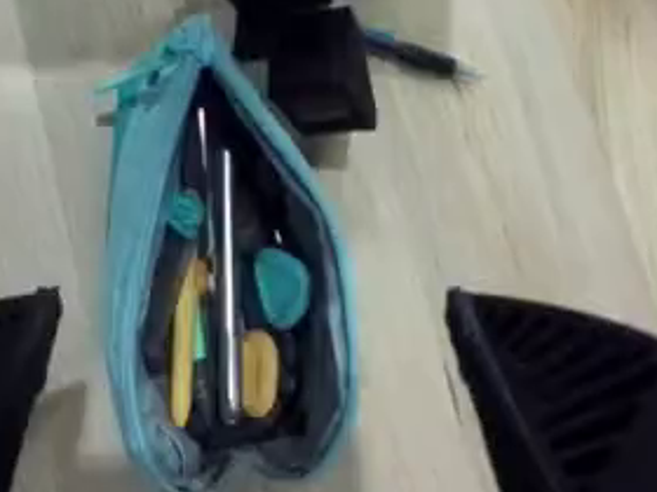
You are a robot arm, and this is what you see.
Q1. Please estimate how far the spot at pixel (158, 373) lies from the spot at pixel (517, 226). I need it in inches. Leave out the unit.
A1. 8.9

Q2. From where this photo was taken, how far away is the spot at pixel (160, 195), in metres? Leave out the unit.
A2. 0.368

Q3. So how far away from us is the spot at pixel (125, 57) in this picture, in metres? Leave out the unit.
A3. 0.461

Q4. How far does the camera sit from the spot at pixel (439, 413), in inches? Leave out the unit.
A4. 18.7

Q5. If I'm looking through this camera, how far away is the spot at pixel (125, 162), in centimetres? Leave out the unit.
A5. 40.6

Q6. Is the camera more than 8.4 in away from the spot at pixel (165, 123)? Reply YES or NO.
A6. YES

